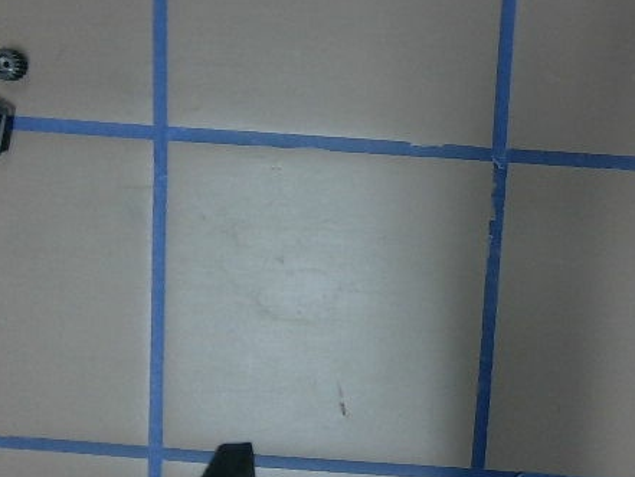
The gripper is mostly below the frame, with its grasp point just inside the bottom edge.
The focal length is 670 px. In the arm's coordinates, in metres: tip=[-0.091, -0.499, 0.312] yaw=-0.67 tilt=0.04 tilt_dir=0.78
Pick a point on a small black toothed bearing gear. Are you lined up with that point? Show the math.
Small black toothed bearing gear: pixel (10, 64)
Going straight down, the gripper lands at: (421, 259)
Error right in the image ≈ -0.283 m
Error up in the image ≈ 0.143 m
Image right, in the arm's axes = (cos(yaw), sin(yaw)) = (cos(-0.67), sin(-0.67)) = (0.784, -0.621)
Image up, in the arm's axes = (-sin(yaw), cos(yaw)) = (0.621, 0.784)
Move = error right · image right + error up · image up = -0.283 · (0.784, -0.621) + 0.143 · (0.621, 0.784) = (-0.133, 0.288) m
Target = tip + move = (-0.091, -0.499) + (-0.133, 0.288) = (-0.224, -0.211) m
Length of the move = √((-0.133)² + 0.288²) = 0.317 m
Lined up (within 0.02 m)? 0.317 ≥ 0.02, so no
